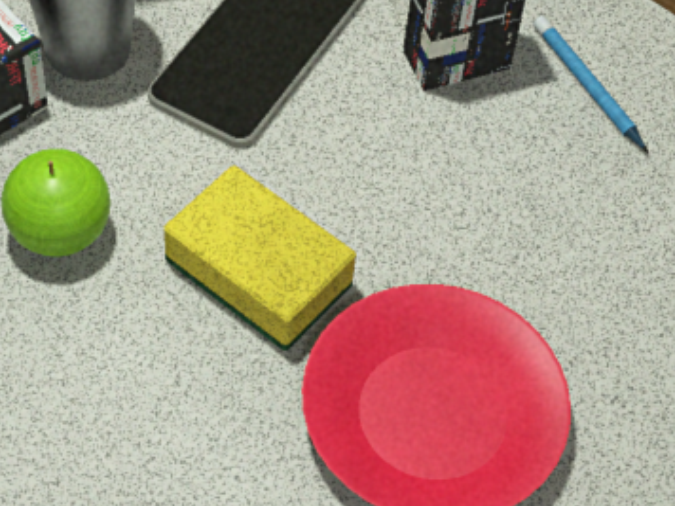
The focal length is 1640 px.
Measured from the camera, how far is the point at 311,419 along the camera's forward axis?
0.893 metres

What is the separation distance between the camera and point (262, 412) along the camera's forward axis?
916 millimetres

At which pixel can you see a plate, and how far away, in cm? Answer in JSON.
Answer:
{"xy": [437, 402], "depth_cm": 92.2}

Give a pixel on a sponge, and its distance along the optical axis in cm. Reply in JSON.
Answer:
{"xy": [258, 256], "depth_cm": 93.0}

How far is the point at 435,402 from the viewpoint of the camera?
922 millimetres

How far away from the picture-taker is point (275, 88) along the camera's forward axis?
1034 millimetres

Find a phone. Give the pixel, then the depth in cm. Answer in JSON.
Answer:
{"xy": [256, 46], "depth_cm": 105.3}

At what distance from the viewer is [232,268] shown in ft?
3.034

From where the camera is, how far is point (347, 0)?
1.079 m

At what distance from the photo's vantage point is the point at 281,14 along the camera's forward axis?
106.9cm
